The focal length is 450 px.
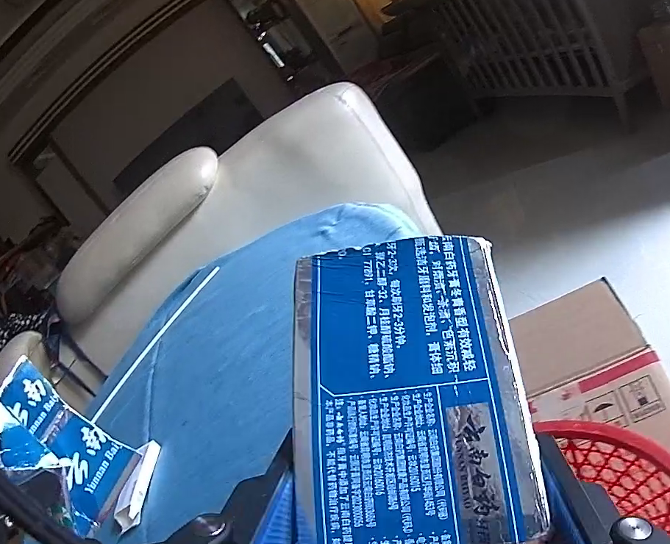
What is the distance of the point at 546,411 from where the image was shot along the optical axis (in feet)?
1.382

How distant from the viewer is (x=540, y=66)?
69.26 inches

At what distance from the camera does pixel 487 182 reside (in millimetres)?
1913

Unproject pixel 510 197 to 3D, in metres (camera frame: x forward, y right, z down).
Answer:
(1.690, 0.687, -0.308)

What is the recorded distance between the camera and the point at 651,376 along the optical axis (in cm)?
36.5

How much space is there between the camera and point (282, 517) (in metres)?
0.087

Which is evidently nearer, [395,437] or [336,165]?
[395,437]

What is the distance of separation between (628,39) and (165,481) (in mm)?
1997

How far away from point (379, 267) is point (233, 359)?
0.468 meters

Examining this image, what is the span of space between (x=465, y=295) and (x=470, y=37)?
95.49 inches

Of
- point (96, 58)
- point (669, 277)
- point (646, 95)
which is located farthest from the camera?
point (96, 58)

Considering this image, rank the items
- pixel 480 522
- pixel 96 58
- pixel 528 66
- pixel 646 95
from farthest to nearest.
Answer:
pixel 96 58 → pixel 528 66 → pixel 646 95 → pixel 480 522

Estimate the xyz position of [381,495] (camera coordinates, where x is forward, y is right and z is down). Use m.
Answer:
(0.089, 0.009, 0.048)

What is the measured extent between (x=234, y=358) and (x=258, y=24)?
4760 mm

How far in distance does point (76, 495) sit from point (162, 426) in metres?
0.389

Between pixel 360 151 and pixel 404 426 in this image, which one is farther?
pixel 360 151

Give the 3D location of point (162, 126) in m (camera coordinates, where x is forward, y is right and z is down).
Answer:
(4.385, -1.854, -1.539)

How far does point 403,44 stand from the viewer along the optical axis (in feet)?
12.159

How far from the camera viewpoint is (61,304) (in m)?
0.959

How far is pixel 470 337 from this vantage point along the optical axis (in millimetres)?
107

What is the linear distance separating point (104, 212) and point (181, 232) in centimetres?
414.1

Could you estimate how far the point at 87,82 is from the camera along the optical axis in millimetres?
3944
